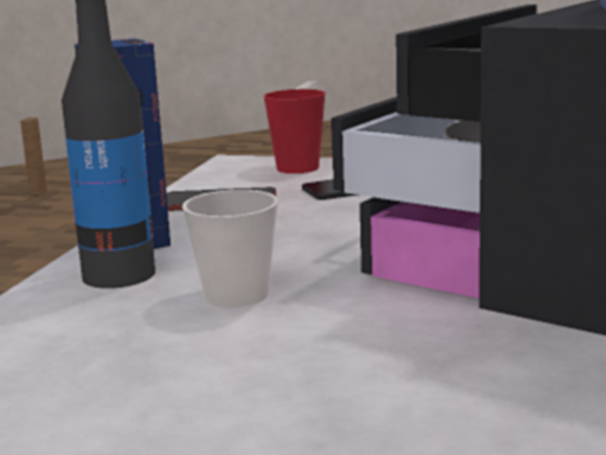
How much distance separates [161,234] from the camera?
39.78 inches

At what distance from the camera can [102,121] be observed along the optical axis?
33.51 inches

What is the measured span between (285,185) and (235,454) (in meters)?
0.67

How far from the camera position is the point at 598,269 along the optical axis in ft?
2.45

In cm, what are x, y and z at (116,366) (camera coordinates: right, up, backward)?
(-15.1, -11.3, -73.7)

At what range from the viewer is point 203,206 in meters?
0.88

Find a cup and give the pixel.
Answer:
(232,244)

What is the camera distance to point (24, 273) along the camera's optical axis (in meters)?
2.82

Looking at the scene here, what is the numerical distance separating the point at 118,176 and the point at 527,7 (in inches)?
18.95

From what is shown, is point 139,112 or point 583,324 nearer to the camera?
point 583,324

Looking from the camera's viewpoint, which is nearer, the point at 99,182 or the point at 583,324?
the point at 583,324

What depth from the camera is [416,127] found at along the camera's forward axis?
966mm

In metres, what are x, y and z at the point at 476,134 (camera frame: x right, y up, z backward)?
(0.174, 0.094, -0.922)

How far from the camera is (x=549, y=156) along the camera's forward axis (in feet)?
2.44

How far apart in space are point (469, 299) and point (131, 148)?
34.9 cm

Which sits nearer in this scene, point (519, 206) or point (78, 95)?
point (519, 206)

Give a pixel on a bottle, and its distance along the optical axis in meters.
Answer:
(106, 152), 0.861 meters

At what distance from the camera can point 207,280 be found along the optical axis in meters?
0.84

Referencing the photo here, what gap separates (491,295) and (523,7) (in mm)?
356
